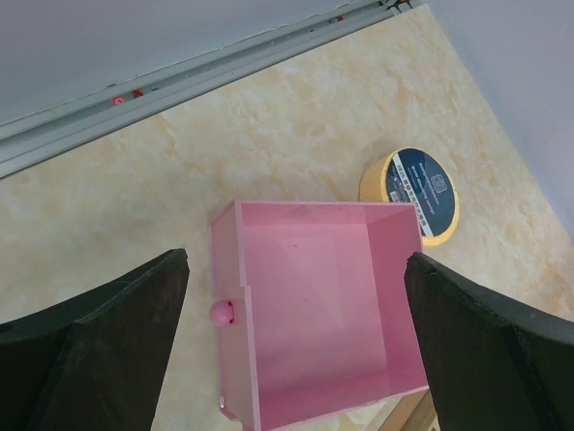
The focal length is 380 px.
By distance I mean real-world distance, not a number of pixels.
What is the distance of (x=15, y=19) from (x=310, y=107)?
0.252 meters

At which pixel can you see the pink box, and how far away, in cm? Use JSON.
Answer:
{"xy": [312, 305], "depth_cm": 33.8}

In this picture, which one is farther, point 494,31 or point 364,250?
point 494,31

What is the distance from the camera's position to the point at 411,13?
51.6cm

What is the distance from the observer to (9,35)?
24.5cm

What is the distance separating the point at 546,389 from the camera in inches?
2.47

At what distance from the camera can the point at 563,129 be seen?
506 millimetres

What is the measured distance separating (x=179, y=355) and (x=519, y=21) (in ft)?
1.829

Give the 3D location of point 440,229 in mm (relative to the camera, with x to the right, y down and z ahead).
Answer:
(157, 14, 384)

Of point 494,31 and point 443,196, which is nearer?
point 443,196

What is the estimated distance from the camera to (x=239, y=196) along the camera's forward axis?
0.337 meters

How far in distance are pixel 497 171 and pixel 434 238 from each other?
21.9 cm

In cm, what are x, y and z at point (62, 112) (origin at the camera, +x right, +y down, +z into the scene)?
(-19.5, -8.9, 32.7)

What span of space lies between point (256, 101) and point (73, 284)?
0.737ft

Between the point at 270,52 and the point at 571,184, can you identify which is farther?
the point at 571,184

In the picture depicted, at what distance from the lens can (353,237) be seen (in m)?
0.374

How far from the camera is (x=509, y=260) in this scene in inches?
19.10

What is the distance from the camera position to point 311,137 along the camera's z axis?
388 mm
